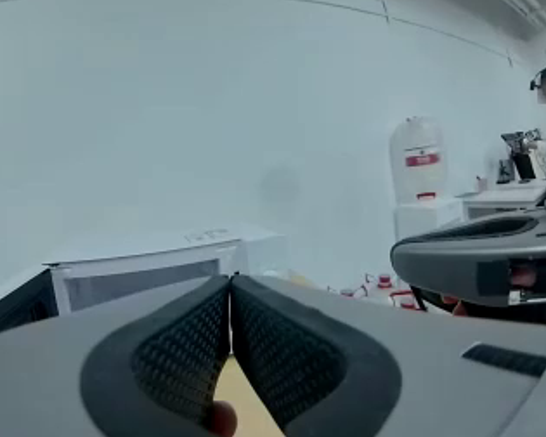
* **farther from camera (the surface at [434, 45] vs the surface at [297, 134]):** the surface at [434, 45]
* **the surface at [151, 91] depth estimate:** 95.0 cm
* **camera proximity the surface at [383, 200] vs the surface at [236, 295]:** the surface at [236, 295]
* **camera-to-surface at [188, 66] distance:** 99.9 cm
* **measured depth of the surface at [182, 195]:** 106.9 cm
